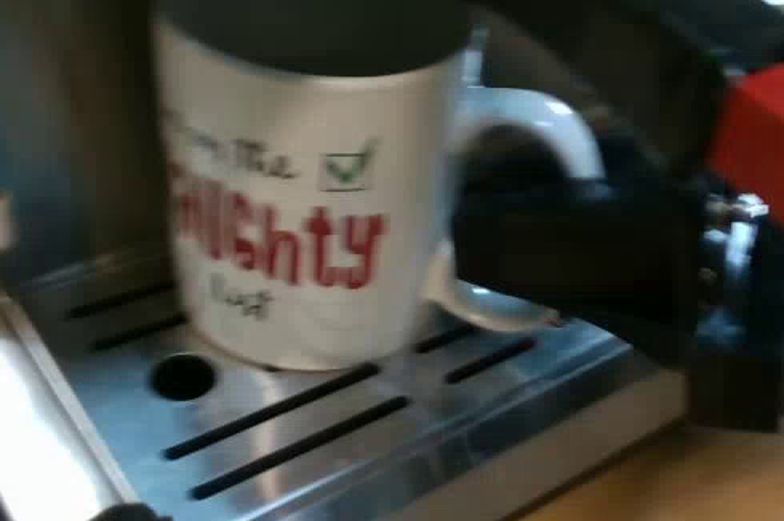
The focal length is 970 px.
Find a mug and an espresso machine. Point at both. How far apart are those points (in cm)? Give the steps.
Mug: at (316, 138), depth ~ 22.8 cm
Espresso machine: at (311, 491), depth ~ 25.3 cm
Offset across the image ~ 8.7 cm
Depth offset = 25.3 - 22.8 = 2.5 cm
Straight-line distance = sqrt(offset across the image**2 + depth offset**2) = sqrt(8.7**2 + 2.5**2) = 9.1 cm
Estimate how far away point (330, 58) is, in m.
0.249
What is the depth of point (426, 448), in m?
0.271
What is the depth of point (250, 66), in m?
0.219
